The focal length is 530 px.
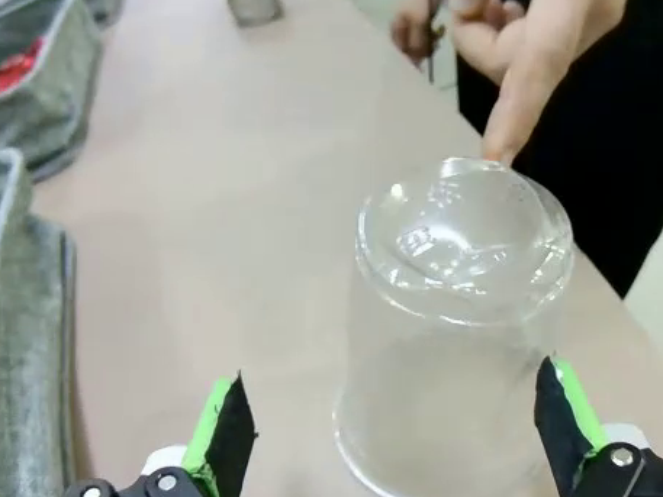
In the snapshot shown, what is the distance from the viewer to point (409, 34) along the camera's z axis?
68.4cm

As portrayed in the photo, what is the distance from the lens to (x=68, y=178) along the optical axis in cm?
36.8

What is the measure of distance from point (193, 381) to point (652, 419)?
0.204 metres

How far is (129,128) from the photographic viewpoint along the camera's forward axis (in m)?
0.405

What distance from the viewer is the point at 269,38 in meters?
0.494

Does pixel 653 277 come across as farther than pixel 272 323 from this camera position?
Yes

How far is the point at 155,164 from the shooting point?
363 mm

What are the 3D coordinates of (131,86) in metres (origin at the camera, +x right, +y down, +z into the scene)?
(-0.192, -0.152, 0.464)

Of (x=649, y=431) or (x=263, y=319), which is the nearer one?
(x=649, y=431)

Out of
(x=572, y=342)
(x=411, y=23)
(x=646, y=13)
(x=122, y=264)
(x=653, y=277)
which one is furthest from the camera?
(x=653, y=277)

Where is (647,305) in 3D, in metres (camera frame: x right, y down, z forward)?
(0.821, 0.152, 1.207)

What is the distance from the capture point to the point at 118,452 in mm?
211

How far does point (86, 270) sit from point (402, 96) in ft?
0.830

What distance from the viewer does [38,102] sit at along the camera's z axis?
1.118 feet

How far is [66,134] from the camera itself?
1.230 feet

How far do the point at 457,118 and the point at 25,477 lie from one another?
1.086ft

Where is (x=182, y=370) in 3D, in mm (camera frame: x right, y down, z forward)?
(-71, 57, 239)

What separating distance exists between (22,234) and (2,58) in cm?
43.4

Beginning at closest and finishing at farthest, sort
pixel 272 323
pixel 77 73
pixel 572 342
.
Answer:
pixel 572 342 < pixel 272 323 < pixel 77 73

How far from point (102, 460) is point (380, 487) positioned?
12.3 cm

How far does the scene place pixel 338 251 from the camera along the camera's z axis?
28.1cm

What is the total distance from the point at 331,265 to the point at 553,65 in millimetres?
149

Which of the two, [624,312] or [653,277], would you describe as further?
[653,277]
